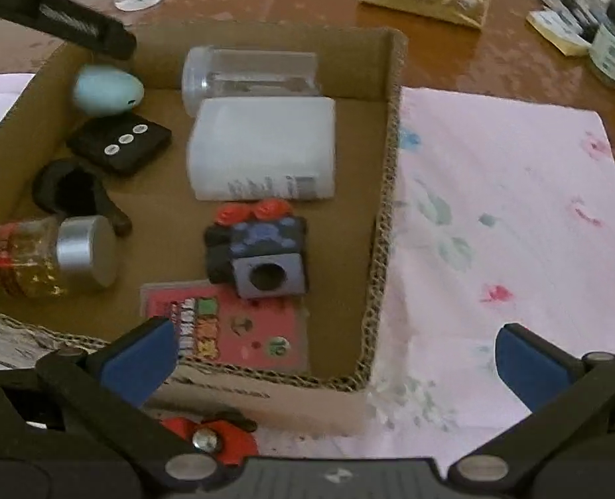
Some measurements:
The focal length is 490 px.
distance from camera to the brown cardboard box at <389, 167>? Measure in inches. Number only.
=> 9.1
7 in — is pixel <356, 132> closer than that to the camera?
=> no
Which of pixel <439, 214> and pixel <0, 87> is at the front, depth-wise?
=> pixel <439, 214>
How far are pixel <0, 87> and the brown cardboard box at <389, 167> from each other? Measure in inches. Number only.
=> 15.7
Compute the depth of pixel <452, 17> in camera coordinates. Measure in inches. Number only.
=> 17.1
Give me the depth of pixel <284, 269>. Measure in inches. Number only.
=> 9.0
